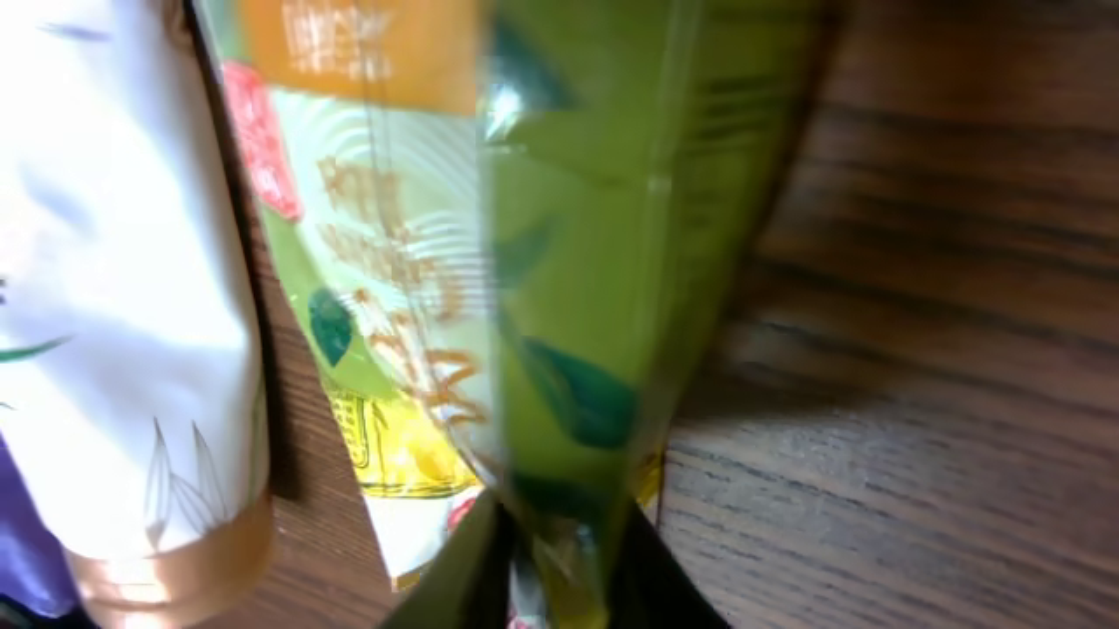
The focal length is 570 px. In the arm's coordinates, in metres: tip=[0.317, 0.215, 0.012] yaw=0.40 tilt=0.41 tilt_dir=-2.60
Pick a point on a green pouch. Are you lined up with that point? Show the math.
Green pouch: at (523, 262)
Spot straight below the gripper: (553, 520)
Offset right in the image ≈ 0.003 m
Offset up in the image ≈ 0.053 m
Image right, in the arm's axes = (cos(yaw), sin(yaw)) = (cos(0.40), sin(0.40)) = (0.921, 0.389)
Image up, in the arm's axes = (-sin(yaw), cos(yaw)) = (-0.389, 0.921)
Move = offset right × image right + offset up × image up = 0.003 × (0.921, 0.389) + 0.053 × (-0.389, 0.921) = (-0.018, 0.050) m
Target = tip + move = (0.317, 0.215) + (-0.018, 0.050) = (0.299, 0.265) m
Length of the move = √((-0.018)² + 0.050²) = 0.053 m
Lined up (within 0.02 m)? 0.053 ≥ 0.02, so no
